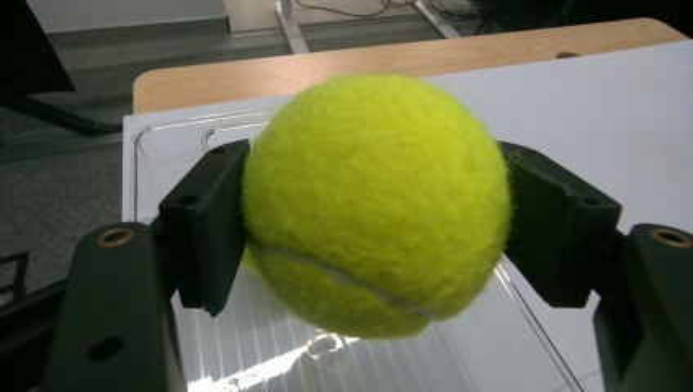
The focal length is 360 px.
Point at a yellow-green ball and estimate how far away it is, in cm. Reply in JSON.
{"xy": [376, 203], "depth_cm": 7.5}
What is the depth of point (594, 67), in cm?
44.0
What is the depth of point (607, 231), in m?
0.08
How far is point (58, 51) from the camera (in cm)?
148.3
